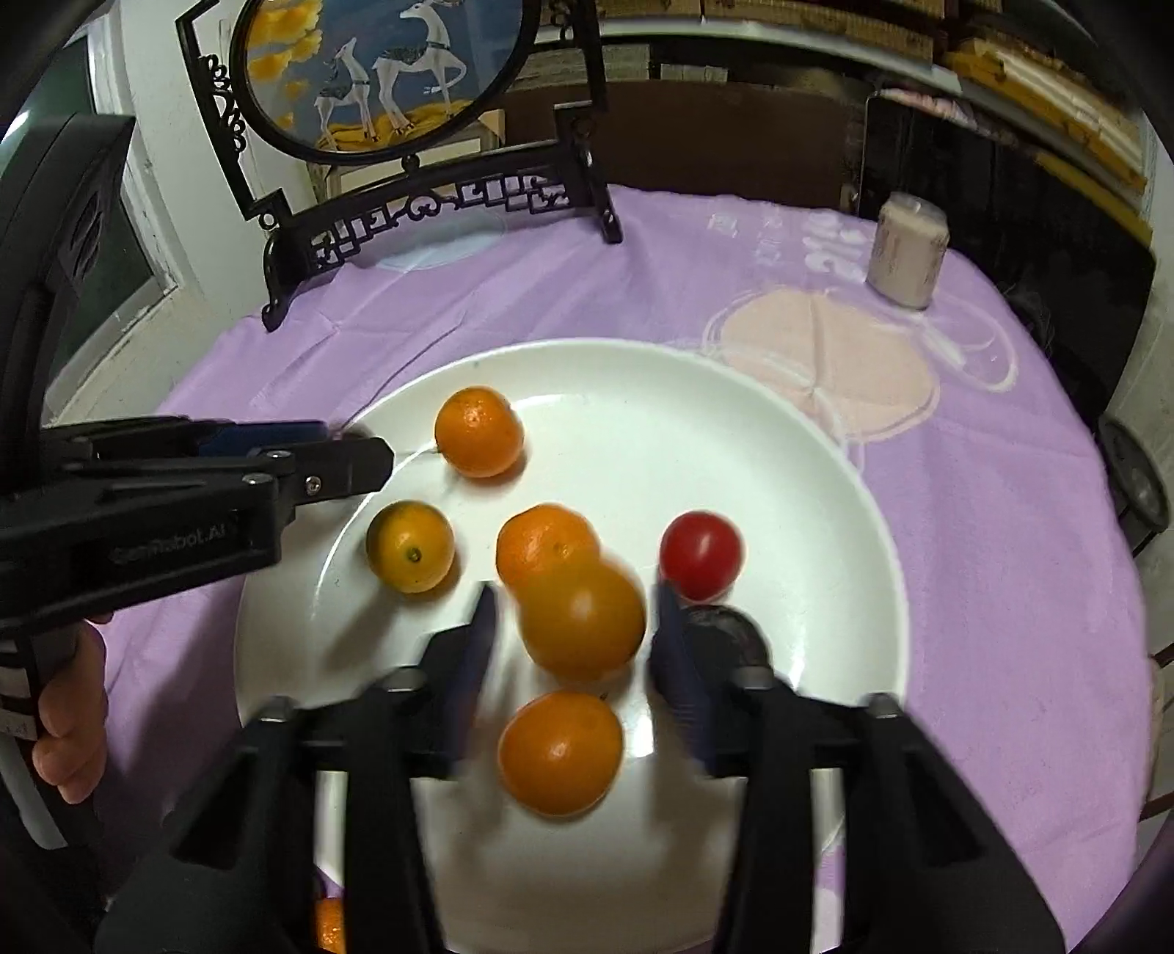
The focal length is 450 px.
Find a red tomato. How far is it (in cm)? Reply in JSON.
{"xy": [698, 544], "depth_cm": 14.7}
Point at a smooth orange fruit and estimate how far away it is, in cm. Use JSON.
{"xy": [560, 753], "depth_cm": 10.6}
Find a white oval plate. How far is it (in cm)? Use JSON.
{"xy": [637, 435], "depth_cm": 21.0}
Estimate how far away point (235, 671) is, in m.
0.124
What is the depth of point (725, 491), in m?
0.188
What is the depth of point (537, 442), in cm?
21.6
